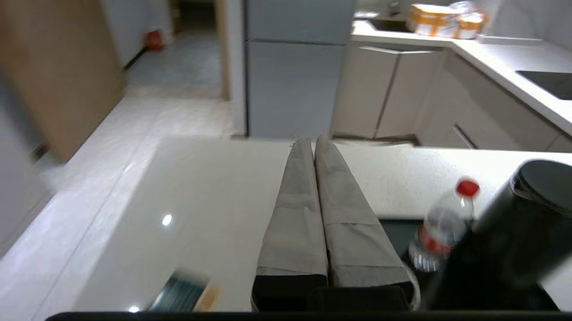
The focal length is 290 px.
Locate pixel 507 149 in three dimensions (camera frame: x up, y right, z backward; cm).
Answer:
(8.0, 112.2, -147.5)

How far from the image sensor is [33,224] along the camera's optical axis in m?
1.611

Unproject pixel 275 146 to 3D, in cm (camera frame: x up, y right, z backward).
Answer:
(5.3, -3.4, -84.7)

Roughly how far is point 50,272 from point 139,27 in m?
3.061

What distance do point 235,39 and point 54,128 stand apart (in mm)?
1339

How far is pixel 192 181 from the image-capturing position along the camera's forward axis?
2.392 feet

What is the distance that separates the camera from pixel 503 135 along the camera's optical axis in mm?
1504

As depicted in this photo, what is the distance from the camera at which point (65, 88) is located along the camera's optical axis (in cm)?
200.9

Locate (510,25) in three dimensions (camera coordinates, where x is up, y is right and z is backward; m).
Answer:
(0.905, 1.438, -1.868)

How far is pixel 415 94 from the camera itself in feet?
6.987

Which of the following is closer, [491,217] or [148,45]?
[491,217]

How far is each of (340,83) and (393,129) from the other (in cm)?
63.6

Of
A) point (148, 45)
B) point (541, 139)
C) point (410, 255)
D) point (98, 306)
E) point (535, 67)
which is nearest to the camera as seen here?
point (98, 306)

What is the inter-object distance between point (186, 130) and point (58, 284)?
1350 mm

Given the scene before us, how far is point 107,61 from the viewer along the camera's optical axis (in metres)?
2.549

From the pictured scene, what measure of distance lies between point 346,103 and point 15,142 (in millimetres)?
2019

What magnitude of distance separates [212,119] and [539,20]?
244.1cm

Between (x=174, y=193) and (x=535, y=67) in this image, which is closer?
(x=174, y=193)

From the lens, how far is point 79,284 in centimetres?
136.8

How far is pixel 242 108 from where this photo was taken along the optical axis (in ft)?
7.244

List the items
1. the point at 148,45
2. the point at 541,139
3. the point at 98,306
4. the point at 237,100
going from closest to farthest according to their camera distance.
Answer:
the point at 98,306, the point at 541,139, the point at 237,100, the point at 148,45

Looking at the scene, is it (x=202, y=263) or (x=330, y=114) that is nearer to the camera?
(x=202, y=263)

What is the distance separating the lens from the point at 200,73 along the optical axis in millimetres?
3236
